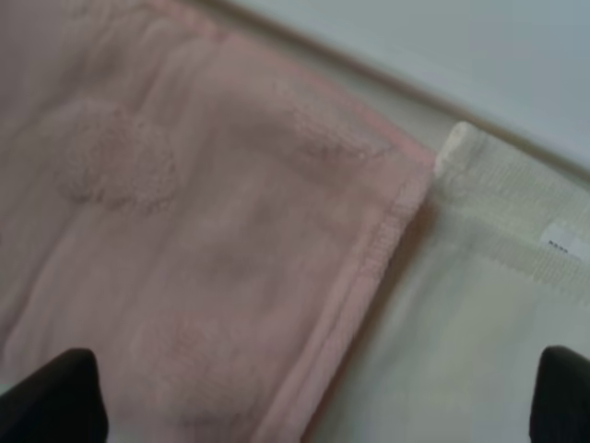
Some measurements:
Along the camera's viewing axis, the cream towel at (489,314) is 17.4 cm out.
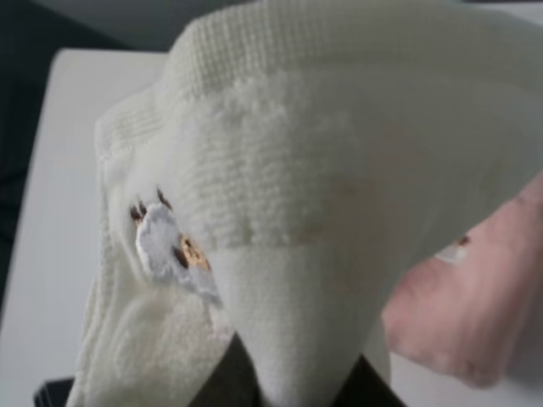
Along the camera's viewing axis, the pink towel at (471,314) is 32.6 cm out.
